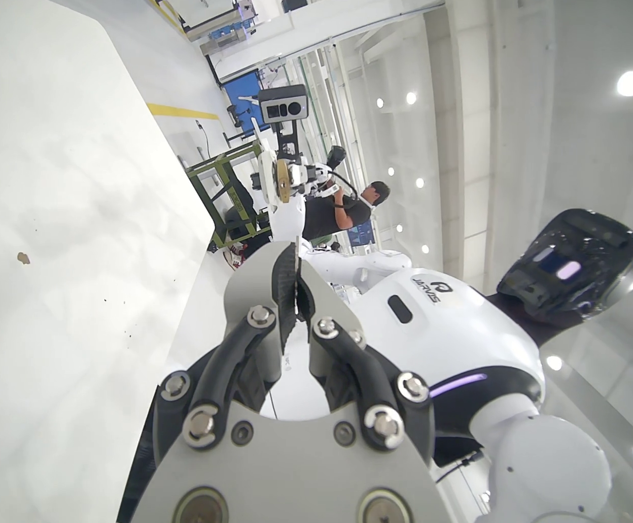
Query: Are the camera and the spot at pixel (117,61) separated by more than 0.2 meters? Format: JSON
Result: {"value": true}
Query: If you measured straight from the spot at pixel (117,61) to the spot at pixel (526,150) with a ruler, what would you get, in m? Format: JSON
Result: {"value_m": 3.811}
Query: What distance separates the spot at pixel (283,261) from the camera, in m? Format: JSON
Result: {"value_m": 0.115}
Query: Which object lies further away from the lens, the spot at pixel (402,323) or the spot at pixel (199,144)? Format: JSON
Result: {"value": "spot at pixel (199,144)"}
